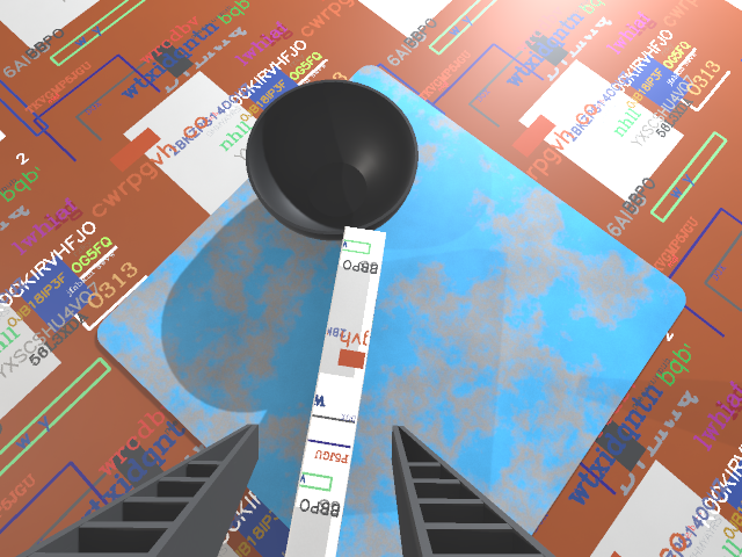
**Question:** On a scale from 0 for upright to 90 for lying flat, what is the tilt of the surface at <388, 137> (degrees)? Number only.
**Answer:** 28

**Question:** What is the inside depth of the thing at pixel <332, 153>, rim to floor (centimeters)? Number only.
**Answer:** 5

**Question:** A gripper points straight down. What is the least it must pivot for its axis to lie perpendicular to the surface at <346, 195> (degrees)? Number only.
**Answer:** 0

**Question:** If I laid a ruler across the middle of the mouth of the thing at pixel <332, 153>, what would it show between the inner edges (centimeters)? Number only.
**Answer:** 10

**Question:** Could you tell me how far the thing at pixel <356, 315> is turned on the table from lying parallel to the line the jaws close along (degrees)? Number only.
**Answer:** 82

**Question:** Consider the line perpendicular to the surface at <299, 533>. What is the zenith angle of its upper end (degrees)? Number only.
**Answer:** 0

